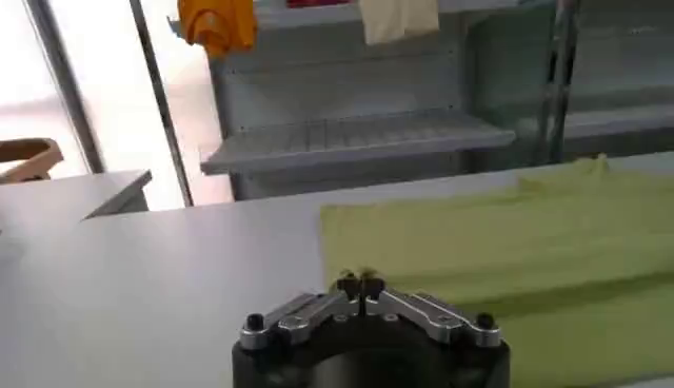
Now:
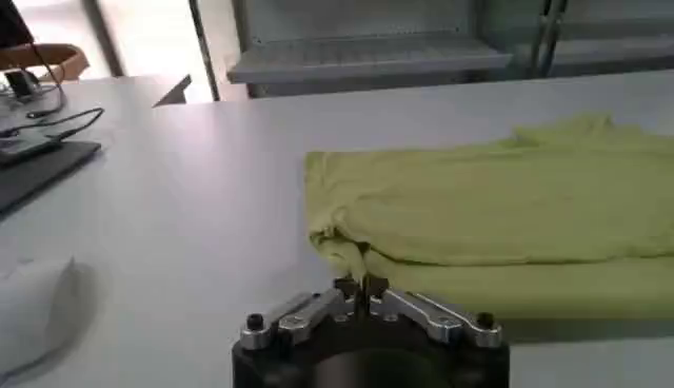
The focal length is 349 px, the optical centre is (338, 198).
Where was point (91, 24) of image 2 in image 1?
[71, 117]
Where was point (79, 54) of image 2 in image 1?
[53, 148]
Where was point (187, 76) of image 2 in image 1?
[147, 172]
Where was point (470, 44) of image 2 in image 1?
[467, 121]
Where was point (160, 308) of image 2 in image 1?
out of view
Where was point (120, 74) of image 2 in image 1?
[98, 165]
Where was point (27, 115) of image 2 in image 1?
out of view
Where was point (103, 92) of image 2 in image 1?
[35, 198]
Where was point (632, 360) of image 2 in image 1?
out of view
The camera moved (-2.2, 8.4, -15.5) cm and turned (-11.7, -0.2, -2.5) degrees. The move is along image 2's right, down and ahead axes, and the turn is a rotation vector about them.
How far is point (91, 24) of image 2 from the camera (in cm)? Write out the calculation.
In image 1: (71, 117)
Lens distortion: small
Without the rotation = (71, 117) rotated by (11.7, 0.2, 2.5) degrees = (58, 24)
Disparity in x = 58 - 91 = -33 px
Pixels from centre = 58 - 338 = -280 px
Depth = (focal length × move right - pixels from centre × move ahead) / disparity = (349 × (-2.2) - (-280) × (-15.5)) / (-33) = (-767.8 - 4340) / (-33) = -5107.8 / (-33) = 154.8 cm
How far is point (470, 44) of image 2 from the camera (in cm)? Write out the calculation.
In image 1: (467, 121)
Lens distortion: small
Without the rotation = (467, 121) rotated by (11.7, 0.2, 2.5) degrees = (482, 48)
Disparity in x = 482 - 470 = 12 px
Pixels from centre = 482 - 338 = 144 px
Depth = (focal length × move right - pixels from centre × move ahead) / disparity = (349 × (-2.2) - 144 × (-15.5)) / 12 = (-767.8 - (-2232)) / 12 = 1464.2 / 12 = 122.0 cm
